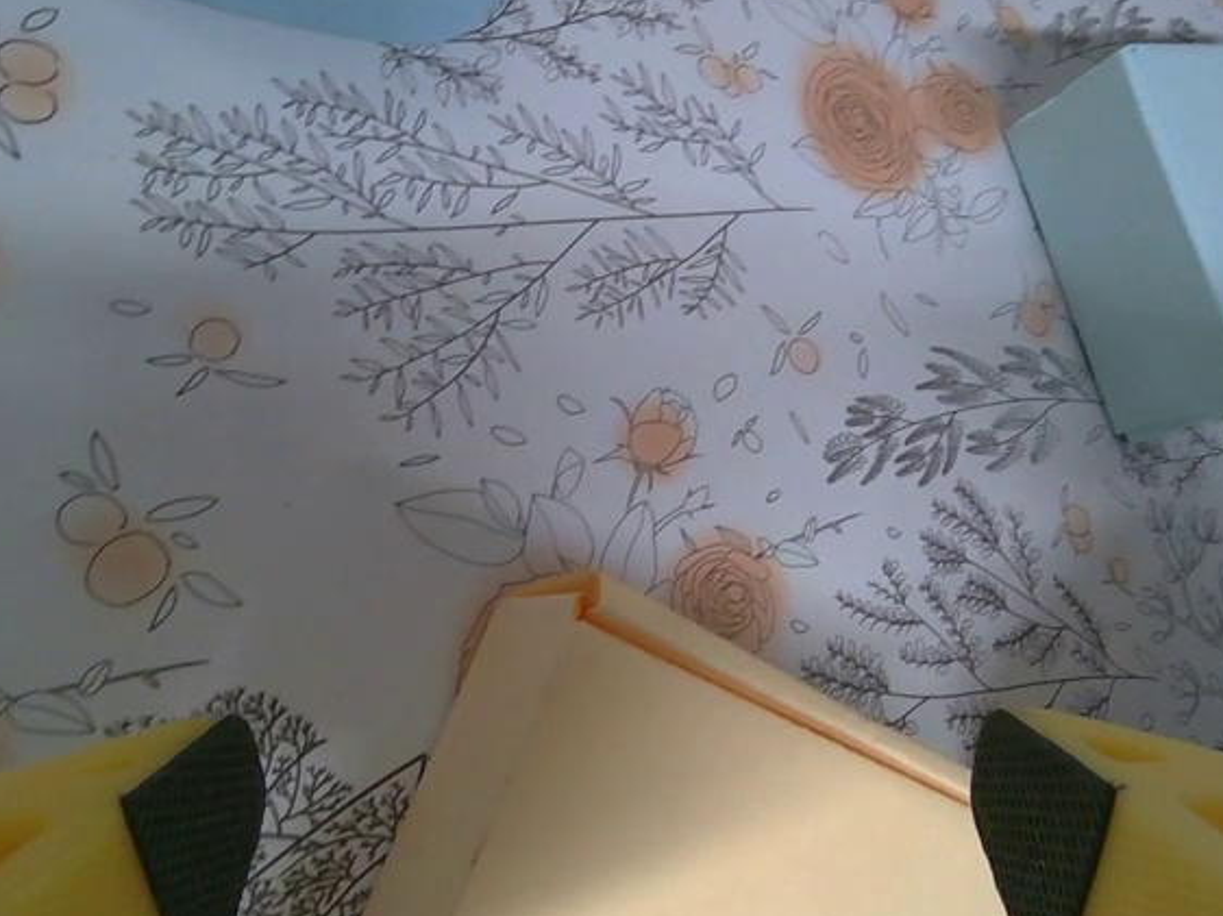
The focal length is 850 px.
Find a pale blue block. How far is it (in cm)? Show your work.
Position in the image: (1154, 159)
Edge pixels: (1147, 46), (1147, 438)
Size in pixels = 438 - 46 = 392 px
True size ~ 10.8 cm
Distance from the camera = focal length * true size / size in pixels = 850 * 10.8 / 392 = 23.4 cm
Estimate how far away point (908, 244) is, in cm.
23.4
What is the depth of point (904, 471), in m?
0.215
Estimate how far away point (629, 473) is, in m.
0.182
